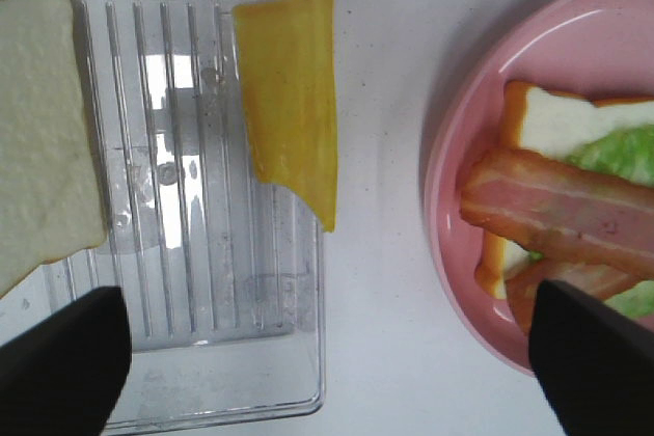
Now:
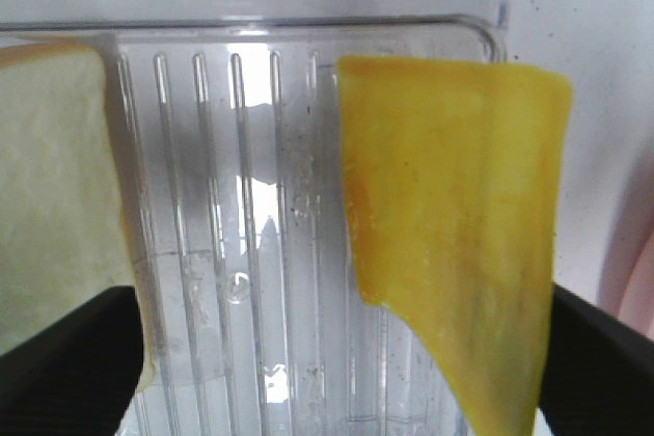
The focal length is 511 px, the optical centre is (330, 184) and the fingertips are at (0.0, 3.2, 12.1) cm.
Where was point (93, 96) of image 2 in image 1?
[65, 24]
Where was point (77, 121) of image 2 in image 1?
[56, 37]
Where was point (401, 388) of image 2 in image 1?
[289, 250]
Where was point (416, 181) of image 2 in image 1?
[285, 82]
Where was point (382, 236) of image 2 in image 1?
[267, 128]
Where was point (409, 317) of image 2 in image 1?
[288, 182]
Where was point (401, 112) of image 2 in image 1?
[273, 38]
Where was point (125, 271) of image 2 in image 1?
[85, 152]
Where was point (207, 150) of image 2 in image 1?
[143, 70]
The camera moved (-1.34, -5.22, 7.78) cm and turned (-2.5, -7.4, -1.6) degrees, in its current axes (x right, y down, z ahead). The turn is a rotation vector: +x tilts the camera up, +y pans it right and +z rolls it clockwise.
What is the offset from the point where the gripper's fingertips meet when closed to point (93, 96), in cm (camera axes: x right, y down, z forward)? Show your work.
In image 1: (65, 24)
Lens distortion: small
With the camera's turn undone = (65, 24) rotated by (2.5, 7.4, 1.6) degrees = (145, 3)
Parallax in y = 3 - 96 = -93 px
Pixels from centre = 3 - 184 = -181 px
Depth = (focal length * move down - pixels from centre * move ahead) / parallax = (511 * (-5.22) - (-181) * 7.78) / (-93) = (-2667.42 - (-1408.18)) / (-93) = -1259.24 / (-93) = 13.5 cm
Right of the camera = (x - centre x) * depth / focal length = (93 - 330) * 13.5 / 511 = -6.3 cm
Down from the camera = (y - centre y) * depth / focal length = (96 - 184) * 13.5 / 511 = -2.3 cm
Offset = (right, down, depth) - fingertips = (-6.3, -2.3, 13.5) - (0.0, 3.2, 12.1) = (-6.3, -5.5, 1.4) cm
Between the fingers? no
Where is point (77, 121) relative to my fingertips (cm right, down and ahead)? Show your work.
In image 1: (56, 37)
Lens distortion: small
With the camera's turn undone = (56, 37) rotated by (2.5, 7.4, 1.6) degrees = (137, 15)
Parallax in y = 15 - 121 = -106 px
Pixels from centre = 15 - 184 = -169 px
Depth = (focal length * move down - pixels from centre * move ahead) / parallax = (511 * (-5.22) - (-169) * 7.78) / (-106) = (-2667.42 - (-1314.82)) / (-106) = -1352.6 / (-106) = 12.8 cm
Right of the camera = (x - centre x) * depth / focal length = (77 - 330) * 12.8 / 511 = -6.3 cm
Down from the camera = (y - centre y) * depth / focal length = (121 - 184) * 12.8 / 511 = -1.6 cm
Offset = (right, down, depth) - fingertips = (-6.3, -1.6, 12.8) - (0.0, 3.2, 12.1) = (-6.3, -4.8, 0.7) cm
Between the fingers? no
